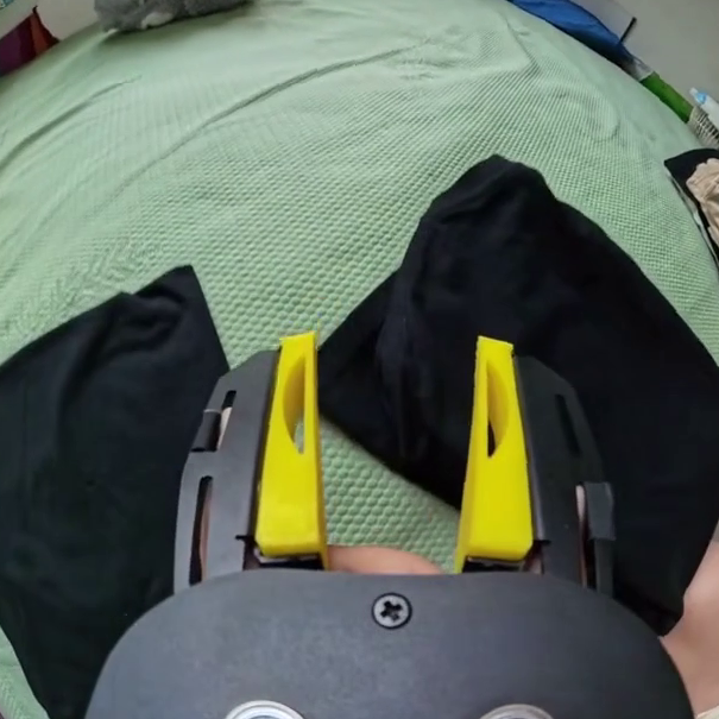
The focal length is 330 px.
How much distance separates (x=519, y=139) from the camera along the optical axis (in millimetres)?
375

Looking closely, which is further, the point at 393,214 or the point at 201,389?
the point at 393,214

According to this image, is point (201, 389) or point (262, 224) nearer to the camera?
point (201, 389)

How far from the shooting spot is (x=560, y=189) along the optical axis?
346 millimetres

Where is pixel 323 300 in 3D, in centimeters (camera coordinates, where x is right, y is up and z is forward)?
(-3.0, 4.9, 27.2)

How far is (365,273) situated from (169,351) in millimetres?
172

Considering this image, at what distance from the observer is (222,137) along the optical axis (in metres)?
0.329

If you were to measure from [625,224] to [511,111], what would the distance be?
25.0 cm

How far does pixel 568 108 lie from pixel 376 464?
68.3 centimetres

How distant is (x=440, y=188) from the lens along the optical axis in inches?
12.82

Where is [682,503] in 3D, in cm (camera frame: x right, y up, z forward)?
(33.2, -15.5, 22.1)

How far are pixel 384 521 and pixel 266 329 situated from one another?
171 mm

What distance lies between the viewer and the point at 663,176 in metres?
0.398

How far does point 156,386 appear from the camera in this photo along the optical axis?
0.225 m

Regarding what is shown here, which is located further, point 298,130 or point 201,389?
point 298,130

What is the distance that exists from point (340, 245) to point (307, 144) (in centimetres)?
15.4

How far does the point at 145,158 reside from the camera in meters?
0.314

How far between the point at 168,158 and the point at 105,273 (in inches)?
6.20

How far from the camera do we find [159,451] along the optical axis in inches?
8.37

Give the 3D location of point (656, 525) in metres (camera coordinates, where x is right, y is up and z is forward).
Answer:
(0.286, -0.167, 0.217)

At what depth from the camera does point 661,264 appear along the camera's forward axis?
323 mm
